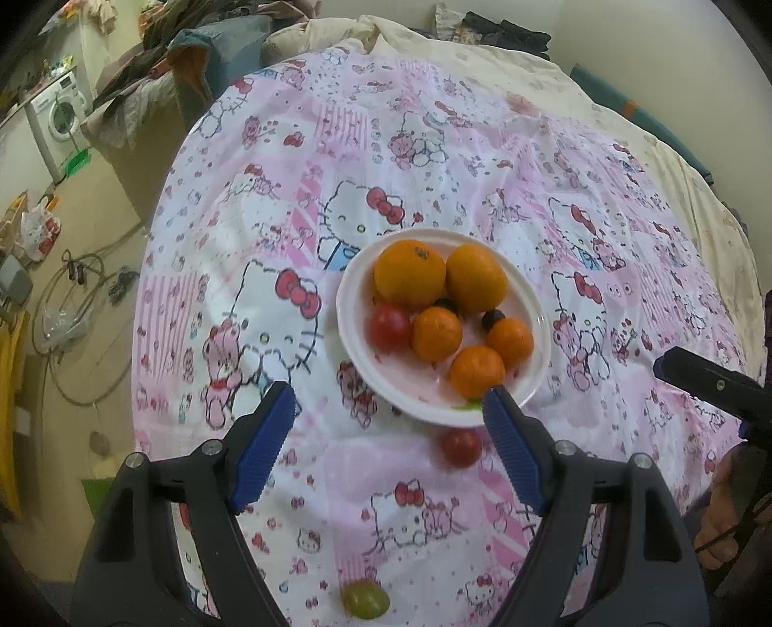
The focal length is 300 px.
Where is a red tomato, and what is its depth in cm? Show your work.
Location: (390, 323)
Edge pixels: (389, 305), (389, 351)
Size in the image = 351 - 305 = 46 px
Actual size ≈ 3.7 cm
Depth = focal length * actual size / size in the image = 300 * 3.7 / 46 = 24.1 cm
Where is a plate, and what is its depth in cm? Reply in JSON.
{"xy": [416, 386], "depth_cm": 22.9}
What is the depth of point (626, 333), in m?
0.294
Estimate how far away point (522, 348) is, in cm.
22.9
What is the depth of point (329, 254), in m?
0.273
